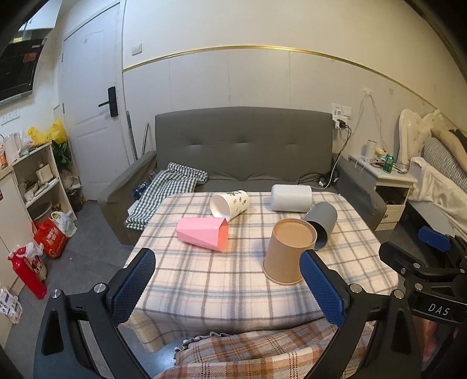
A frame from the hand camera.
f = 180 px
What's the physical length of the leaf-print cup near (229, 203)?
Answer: roughly 0.098 m
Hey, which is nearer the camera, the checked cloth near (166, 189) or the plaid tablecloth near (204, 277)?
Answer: the plaid tablecloth
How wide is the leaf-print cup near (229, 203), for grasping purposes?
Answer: roughly 0.065 m
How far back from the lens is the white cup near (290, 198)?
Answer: roughly 0.425 m
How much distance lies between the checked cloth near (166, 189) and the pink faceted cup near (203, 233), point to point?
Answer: roughly 0.651 m
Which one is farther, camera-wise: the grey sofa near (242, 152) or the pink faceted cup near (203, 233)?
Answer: the grey sofa
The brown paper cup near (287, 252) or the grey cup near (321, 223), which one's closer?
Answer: the brown paper cup
